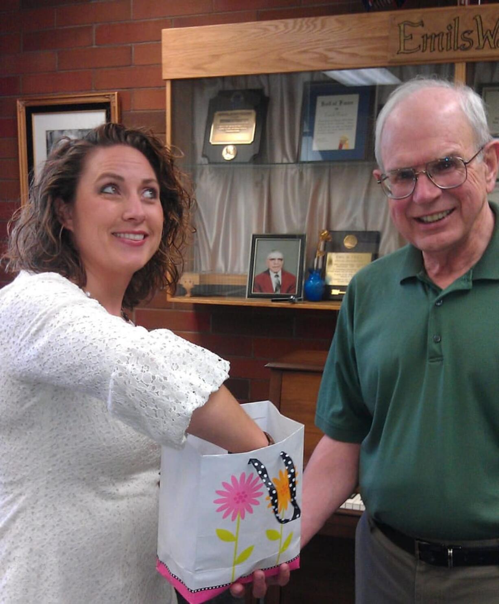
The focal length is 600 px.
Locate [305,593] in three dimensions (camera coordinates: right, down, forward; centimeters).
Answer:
(20, 107, 220)

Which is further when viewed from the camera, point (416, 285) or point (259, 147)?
point (259, 147)

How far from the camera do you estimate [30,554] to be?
100 centimetres

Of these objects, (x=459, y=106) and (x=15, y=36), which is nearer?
(x=459, y=106)

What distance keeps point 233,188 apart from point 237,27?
2.00 feet

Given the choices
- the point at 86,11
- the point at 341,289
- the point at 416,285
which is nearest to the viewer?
the point at 416,285

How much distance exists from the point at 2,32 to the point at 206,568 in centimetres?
278

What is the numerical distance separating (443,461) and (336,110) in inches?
60.3

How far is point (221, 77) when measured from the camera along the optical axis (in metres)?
2.23

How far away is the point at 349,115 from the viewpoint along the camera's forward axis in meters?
2.25

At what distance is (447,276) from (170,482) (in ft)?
2.27

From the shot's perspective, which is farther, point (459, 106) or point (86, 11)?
point (86, 11)

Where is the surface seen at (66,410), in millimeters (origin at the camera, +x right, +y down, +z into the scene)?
(-302, 178, 990)

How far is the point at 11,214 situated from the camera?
286cm

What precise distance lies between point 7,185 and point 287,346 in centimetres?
155

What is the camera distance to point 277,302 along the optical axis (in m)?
2.27

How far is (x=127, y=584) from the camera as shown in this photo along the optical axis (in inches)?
42.1

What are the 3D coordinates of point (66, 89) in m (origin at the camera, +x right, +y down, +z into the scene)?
(-0.84, -0.97, 2.75)

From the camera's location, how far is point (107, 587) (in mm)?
1046

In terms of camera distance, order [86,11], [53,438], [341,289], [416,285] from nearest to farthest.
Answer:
1. [53,438]
2. [416,285]
3. [341,289]
4. [86,11]

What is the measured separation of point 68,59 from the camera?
8.98 feet

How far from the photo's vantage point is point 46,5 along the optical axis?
274cm

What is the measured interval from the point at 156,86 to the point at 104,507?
6.69ft
